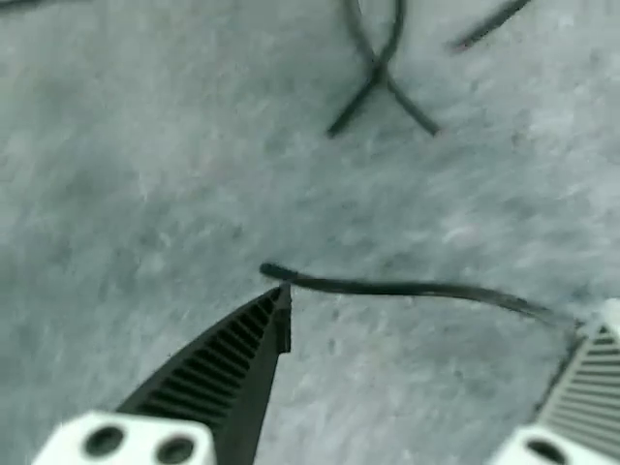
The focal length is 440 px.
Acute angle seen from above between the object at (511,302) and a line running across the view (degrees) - 7 deg
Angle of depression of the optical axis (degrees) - 81 deg
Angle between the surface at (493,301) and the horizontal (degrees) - 0 deg
